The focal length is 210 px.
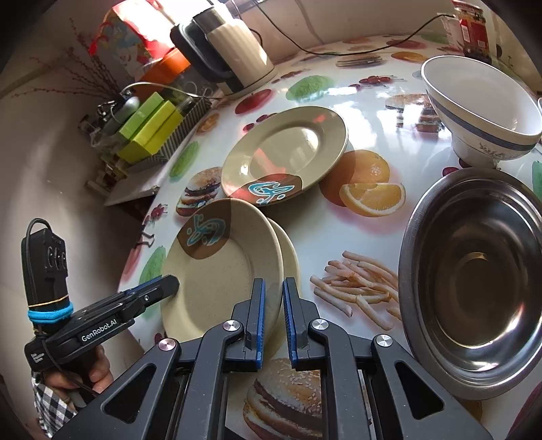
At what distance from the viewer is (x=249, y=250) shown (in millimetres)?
155

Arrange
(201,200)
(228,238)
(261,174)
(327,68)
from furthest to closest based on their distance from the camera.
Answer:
1. (327,68)
2. (201,200)
3. (261,174)
4. (228,238)

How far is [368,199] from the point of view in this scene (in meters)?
0.150

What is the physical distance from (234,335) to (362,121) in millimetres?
229

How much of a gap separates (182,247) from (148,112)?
452mm

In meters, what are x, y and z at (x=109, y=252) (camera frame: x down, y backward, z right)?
(0.119, -0.849, -0.848)

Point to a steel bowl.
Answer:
[474,270]

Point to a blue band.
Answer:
(479, 133)

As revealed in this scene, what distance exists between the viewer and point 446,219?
8.5 cm

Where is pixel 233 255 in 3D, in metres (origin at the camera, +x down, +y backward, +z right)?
(0.021, -0.165, -0.029)

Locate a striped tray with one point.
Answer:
[179,131]

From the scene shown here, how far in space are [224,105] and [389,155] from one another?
0.414 meters

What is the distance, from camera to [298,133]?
21.5 cm

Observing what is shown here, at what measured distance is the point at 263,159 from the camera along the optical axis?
22.4 cm

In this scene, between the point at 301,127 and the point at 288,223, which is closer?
the point at 288,223

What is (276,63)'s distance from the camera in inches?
17.51

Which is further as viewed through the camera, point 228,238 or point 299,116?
point 299,116

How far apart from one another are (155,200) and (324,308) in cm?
36.4

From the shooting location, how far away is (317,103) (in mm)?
244

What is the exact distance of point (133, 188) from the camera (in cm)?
52.0

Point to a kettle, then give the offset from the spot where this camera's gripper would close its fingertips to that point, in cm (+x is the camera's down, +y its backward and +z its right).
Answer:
[234,61], offset (-38.7, -19.4, -7.7)
